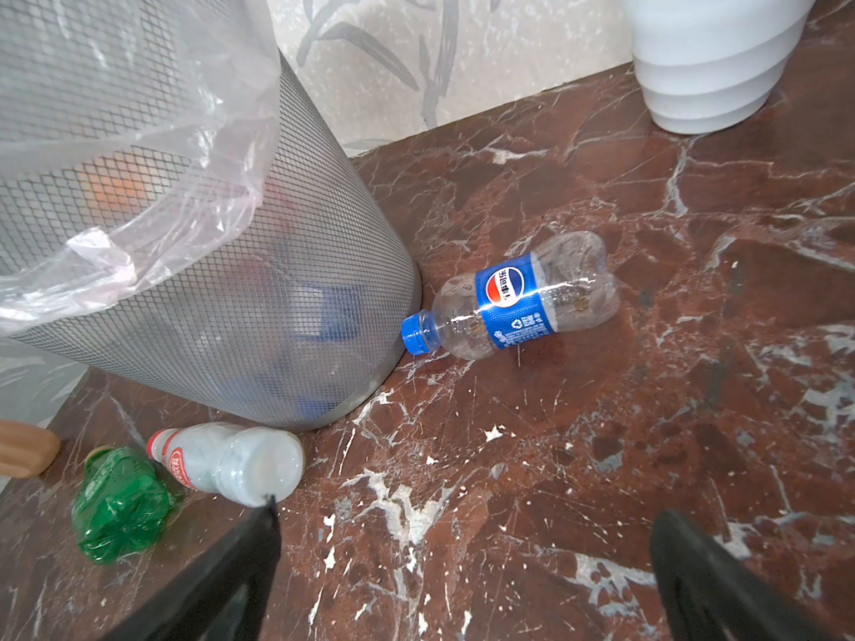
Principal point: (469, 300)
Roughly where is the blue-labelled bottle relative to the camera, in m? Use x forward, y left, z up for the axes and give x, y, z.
(0.241, -0.055, 0.011)

